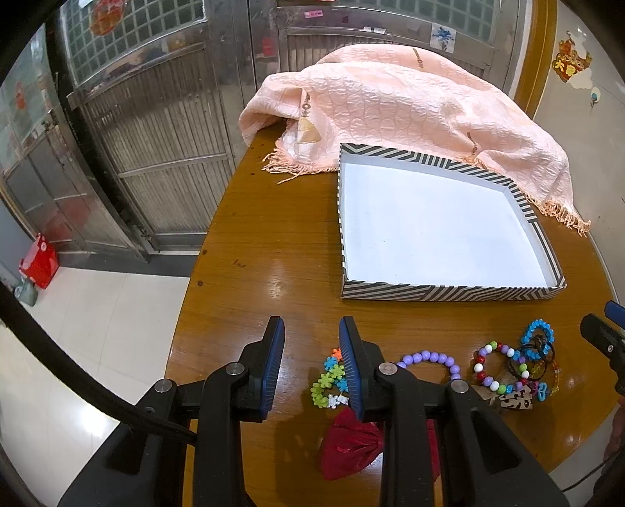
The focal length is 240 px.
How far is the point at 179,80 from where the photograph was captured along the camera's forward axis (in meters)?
0.501

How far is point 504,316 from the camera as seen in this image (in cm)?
20.7

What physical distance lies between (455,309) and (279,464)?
0.224 metres

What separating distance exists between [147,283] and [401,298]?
4.536 feet

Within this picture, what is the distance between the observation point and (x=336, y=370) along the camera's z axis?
0.585 feet

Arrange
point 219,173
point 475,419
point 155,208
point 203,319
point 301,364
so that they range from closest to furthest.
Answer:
point 475,419 → point 301,364 → point 203,319 → point 219,173 → point 155,208

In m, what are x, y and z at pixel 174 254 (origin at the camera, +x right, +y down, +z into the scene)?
(-0.810, -0.042, 1.238)

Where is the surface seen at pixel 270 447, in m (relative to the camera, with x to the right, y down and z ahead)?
(-0.035, 0.152, 0.151)

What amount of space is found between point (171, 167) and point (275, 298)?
87.7 centimetres

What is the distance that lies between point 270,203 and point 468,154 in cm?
40.7

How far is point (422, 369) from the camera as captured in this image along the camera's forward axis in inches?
7.28

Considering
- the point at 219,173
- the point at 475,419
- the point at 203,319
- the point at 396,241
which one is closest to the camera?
the point at 475,419

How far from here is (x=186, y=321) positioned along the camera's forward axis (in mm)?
213

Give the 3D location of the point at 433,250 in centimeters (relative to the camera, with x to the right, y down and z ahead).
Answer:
(14.0, -1.2, 25.4)

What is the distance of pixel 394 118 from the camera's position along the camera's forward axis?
34.6 cm

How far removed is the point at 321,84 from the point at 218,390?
0.420 metres

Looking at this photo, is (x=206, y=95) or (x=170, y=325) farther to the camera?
(x=170, y=325)

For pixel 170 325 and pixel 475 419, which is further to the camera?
pixel 170 325

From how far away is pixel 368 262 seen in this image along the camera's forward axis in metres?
0.244

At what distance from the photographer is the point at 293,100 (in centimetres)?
31.1

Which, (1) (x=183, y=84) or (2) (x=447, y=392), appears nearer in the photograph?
(2) (x=447, y=392)

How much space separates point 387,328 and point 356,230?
4.53 inches

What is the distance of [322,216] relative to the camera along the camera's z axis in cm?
28.7
